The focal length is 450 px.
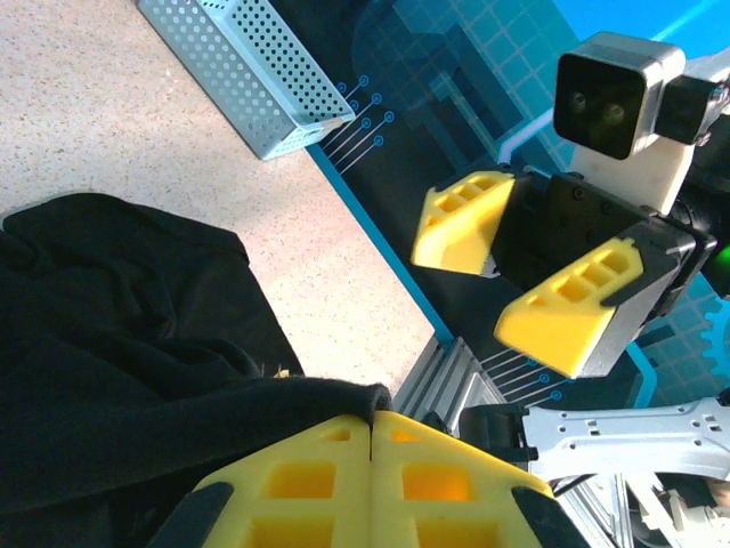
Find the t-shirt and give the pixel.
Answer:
(126,343)

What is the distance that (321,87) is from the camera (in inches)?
29.48

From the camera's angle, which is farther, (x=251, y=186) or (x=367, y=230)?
(x=367, y=230)

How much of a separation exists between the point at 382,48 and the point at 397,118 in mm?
110

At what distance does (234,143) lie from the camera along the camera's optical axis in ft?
1.986

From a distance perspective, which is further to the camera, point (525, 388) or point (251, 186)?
point (525, 388)

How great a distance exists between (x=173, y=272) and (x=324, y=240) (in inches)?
10.63

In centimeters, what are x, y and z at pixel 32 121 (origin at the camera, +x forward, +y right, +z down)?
(40.0, -30.3, -13.8)

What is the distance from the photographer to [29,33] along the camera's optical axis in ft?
1.464

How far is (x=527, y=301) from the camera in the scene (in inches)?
6.58

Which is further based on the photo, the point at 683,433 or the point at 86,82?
the point at 86,82

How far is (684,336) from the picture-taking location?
0.658 m

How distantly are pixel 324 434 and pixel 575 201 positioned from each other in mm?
186

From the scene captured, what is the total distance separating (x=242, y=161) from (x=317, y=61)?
11.04 inches

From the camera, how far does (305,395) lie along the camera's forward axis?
109mm

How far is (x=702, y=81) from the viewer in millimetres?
166

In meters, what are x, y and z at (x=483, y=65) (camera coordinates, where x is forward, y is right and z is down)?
(0.656, 0.176, -0.308)

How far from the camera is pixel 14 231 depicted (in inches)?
12.71
